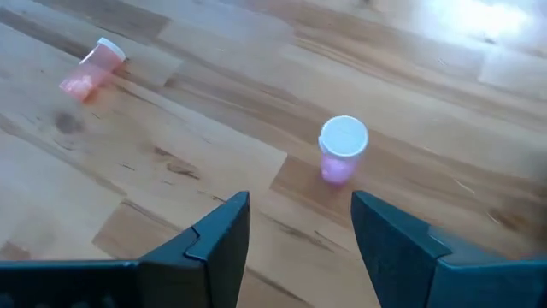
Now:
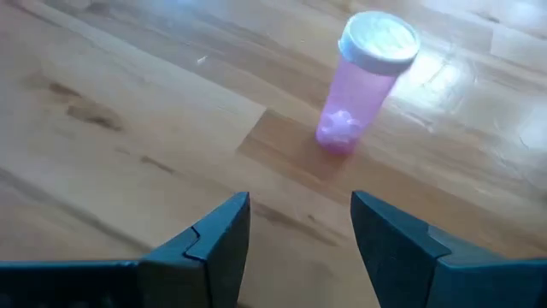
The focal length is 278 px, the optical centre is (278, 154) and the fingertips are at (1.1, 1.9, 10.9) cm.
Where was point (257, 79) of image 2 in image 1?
[281, 131]
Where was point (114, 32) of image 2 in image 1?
[185, 104]
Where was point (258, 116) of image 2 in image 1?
[282, 161]
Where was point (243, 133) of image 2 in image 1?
[272, 175]
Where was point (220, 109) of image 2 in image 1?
[257, 157]
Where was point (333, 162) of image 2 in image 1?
[333, 192]
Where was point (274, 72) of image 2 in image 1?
[293, 123]
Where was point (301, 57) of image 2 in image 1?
[312, 107]
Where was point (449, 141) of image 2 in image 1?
[422, 170]
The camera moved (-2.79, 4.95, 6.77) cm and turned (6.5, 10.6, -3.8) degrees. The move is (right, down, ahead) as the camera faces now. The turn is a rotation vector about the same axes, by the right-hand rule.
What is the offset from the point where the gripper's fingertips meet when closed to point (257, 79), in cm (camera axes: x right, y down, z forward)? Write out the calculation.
In image 1: (281, 131)
Lens distortion: small
With the camera's turn undone = (281, 131) rotated by (-6.5, -10.6, 3.8) degrees = (230, 161)
Shift in y = 161 − 79 = 82 px
Pixels from centre = 161 − 154 = 7 px
Depth = (focal length × move down − pixels from centre × move ahead) / shift = (278 × 4.95 − 7 × 6.77) / 82 = (1376.1 − 47.39) / 82 = 1328.71 / 82 = 16.2 cm
Right of the camera = (x − centre x) × depth / focal length = (257 − 278) × 16.2 / 278 = -1.2 cm
Down from the camera = (y − centre y) × depth / focal length = (79 − 154) × 16.2 / 278 = -4.4 cm
Offset = (right, down, depth) − fingertips = (-1.2, -4.4, 16.2) − (1.1, 1.9, 10.9) = (-2.3, -6.3, 5.3) cm
Between the fingers? no
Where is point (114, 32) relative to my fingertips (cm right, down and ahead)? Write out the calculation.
In image 1: (185, 104)
Lens distortion: small
With the camera's turn undone = (185, 104) rotated by (-6.5, -10.6, 3.8) degrees = (128, 125)
Shift in y = 125 − 32 = 93 px
Pixels from centre = 125 − 154 = -29 px
Depth = (focal length × move down − pixels from centre × move ahead) / shift = (278 × 4.95 − (-29) × 6.77) / 93 = (1376.1 − (-196.33)) / 93 = 1572.43 / 93 = 16.9 cm
Right of the camera ≈ -10.1 cm
Down from the camera ≈ -7.5 cm
Offset = (right, down, depth) − fingertips = (-10.1, -7.5, 16.9) − (1.1, 1.9, 10.9) = (-11.2, -9.4, 6.0) cm
Between the fingers? no
